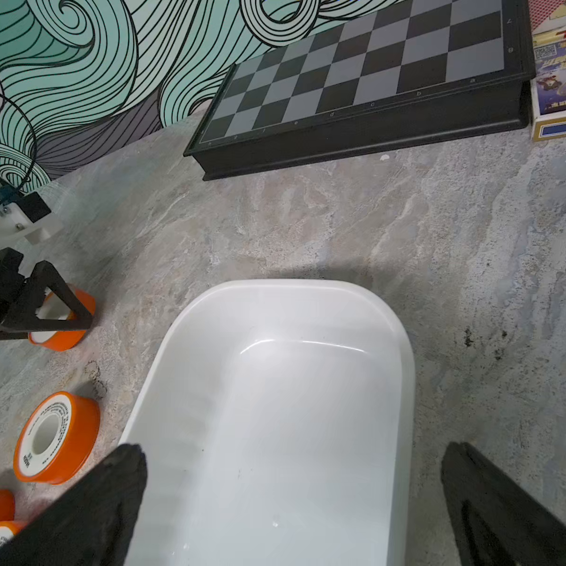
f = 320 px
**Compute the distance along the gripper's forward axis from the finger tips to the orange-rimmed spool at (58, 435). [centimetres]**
About 12.8 cm.

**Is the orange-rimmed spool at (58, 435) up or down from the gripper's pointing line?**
Down.

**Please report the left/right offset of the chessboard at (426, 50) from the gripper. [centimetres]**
Right 12.6 cm.

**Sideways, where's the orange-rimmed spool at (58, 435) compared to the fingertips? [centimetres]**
Left 20.3 cm.

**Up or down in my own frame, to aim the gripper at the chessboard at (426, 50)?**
Up.

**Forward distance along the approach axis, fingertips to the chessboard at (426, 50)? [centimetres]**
About 29.1 cm.

